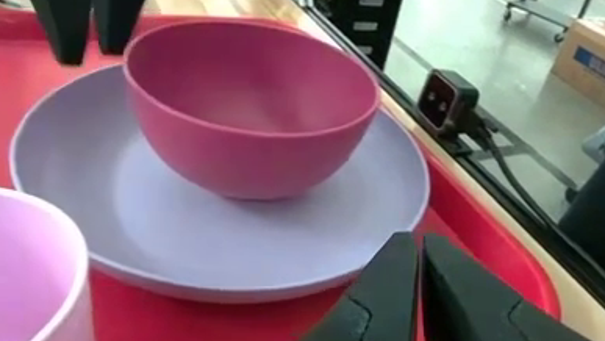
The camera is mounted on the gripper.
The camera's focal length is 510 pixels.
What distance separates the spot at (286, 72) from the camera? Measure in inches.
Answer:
15.1
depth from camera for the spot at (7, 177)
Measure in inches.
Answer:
13.3
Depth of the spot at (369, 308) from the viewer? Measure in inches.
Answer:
2.8
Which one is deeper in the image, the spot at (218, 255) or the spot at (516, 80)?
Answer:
spot at (516, 80)
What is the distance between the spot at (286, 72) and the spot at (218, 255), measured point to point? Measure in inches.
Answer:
6.0
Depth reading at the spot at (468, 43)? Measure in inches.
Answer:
124.4
